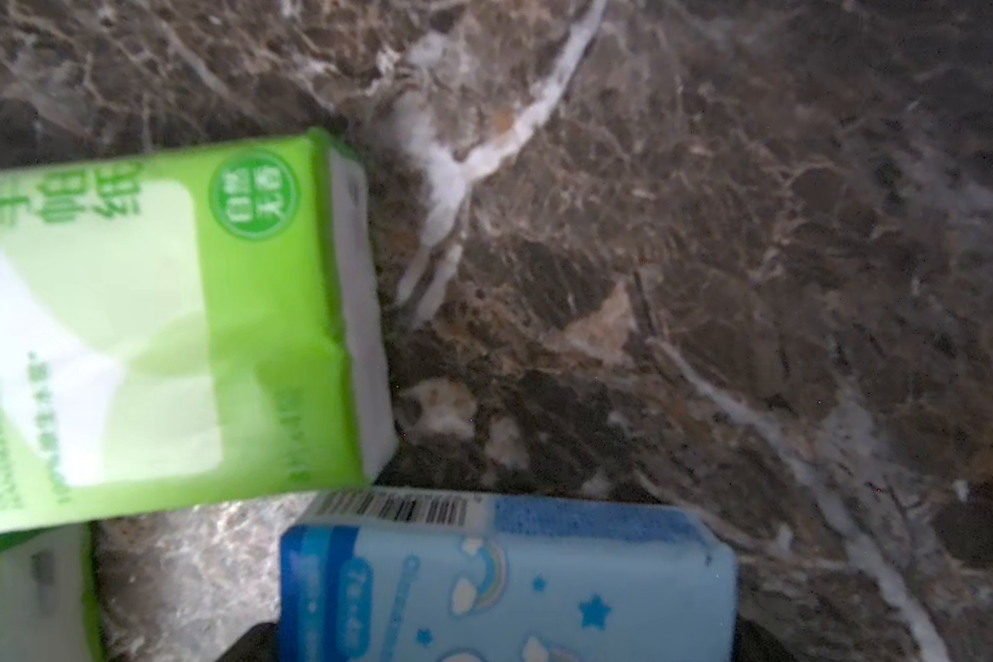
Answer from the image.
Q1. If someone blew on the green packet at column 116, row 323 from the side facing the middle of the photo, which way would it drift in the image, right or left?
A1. left

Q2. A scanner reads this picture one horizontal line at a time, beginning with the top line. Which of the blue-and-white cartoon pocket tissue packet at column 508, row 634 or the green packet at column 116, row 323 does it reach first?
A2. the green packet

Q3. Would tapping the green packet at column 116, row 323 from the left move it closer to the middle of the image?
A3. yes

